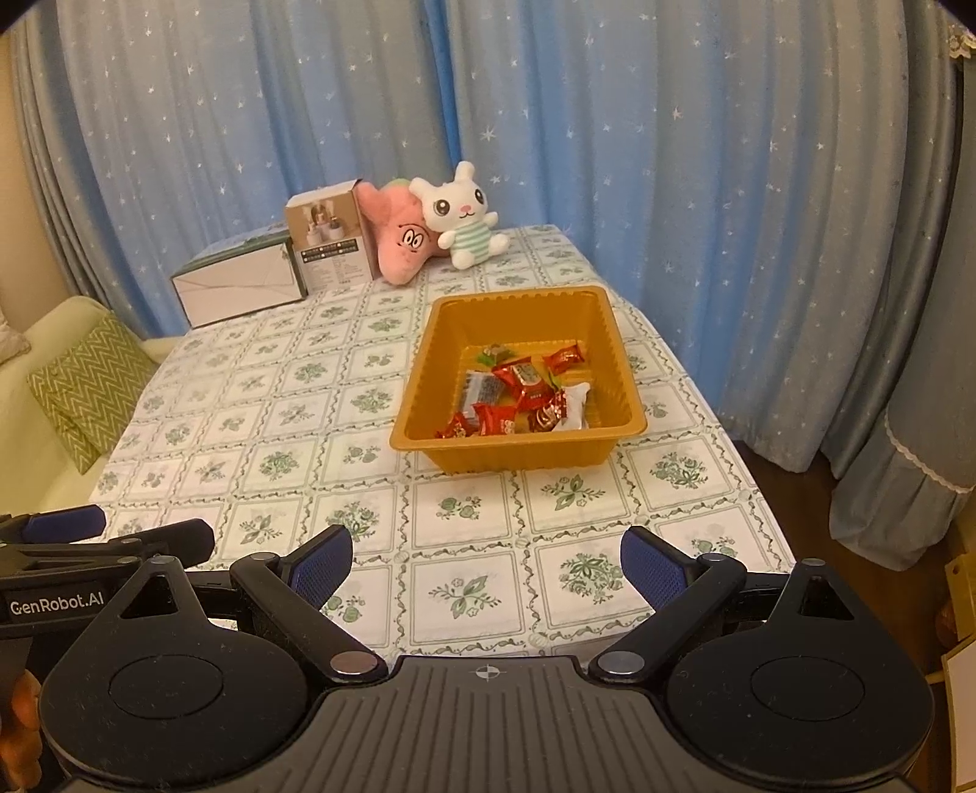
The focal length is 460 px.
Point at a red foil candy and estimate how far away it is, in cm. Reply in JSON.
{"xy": [567, 356], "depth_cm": 52.9}
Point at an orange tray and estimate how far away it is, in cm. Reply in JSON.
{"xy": [534, 323], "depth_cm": 57.5}
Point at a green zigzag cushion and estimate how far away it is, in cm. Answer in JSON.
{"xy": [96, 414], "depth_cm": 103.5}
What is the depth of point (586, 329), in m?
0.565
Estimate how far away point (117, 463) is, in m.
0.516
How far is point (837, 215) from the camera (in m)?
0.765
